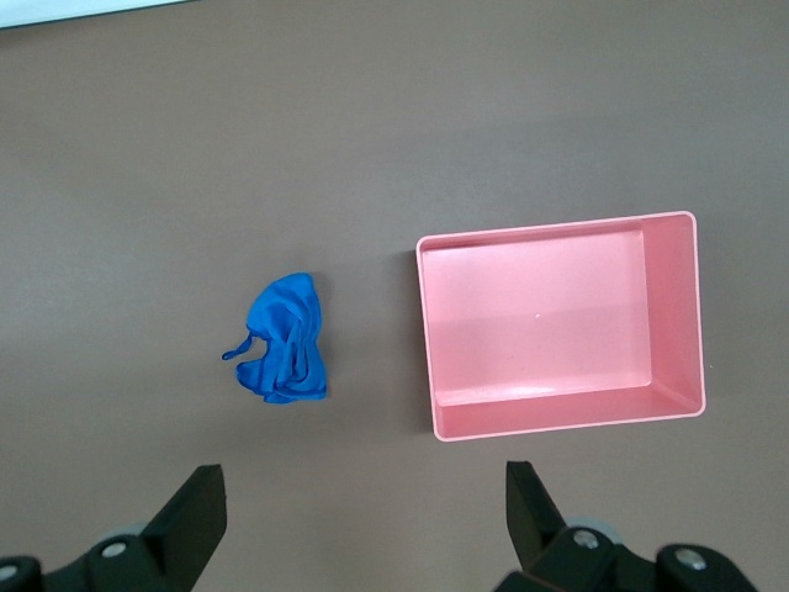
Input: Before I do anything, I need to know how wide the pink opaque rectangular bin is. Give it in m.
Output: About 0.332 metres.
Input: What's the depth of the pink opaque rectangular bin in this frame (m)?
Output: Depth: 0.645 metres.
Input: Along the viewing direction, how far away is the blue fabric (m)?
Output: About 0.619 metres from the camera.
